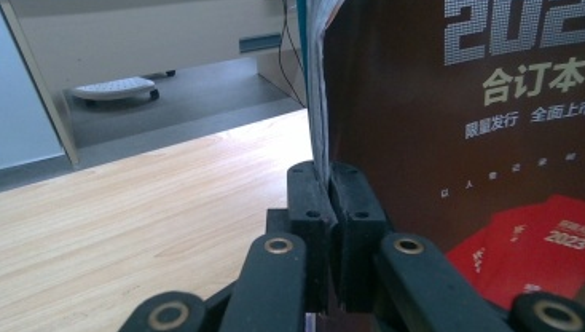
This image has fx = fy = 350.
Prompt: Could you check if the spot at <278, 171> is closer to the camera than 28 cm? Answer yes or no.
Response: No

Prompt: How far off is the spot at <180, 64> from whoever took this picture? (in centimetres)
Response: Its depth is about 148 cm.

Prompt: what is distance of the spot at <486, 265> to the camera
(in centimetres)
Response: 17 cm.

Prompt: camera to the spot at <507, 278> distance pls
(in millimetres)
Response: The camera is 172 mm from the spot at <507, 278>.

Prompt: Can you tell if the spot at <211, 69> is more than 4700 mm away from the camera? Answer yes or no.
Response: No

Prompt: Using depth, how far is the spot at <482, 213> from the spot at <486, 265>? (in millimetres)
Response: Straight line: 31 mm.

